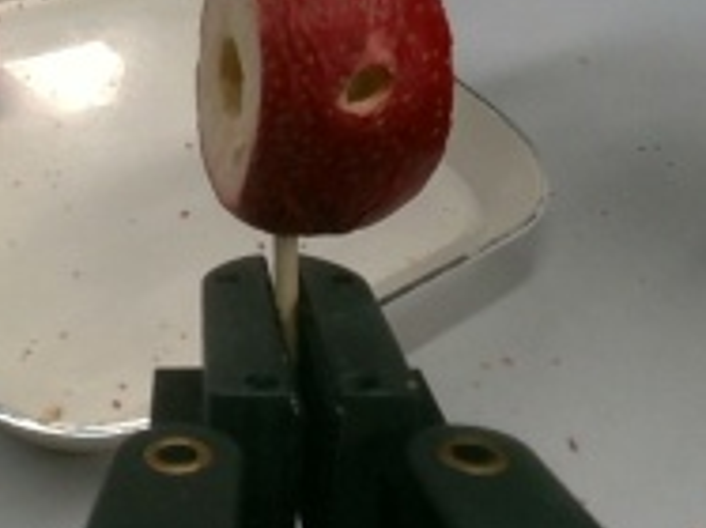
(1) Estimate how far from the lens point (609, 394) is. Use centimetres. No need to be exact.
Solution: 19 centimetres
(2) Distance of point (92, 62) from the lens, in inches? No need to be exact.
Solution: 8 inches
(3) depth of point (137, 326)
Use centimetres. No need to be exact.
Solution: 16 centimetres
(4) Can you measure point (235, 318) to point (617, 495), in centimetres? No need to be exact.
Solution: 11 centimetres
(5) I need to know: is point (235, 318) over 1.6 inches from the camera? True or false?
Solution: True
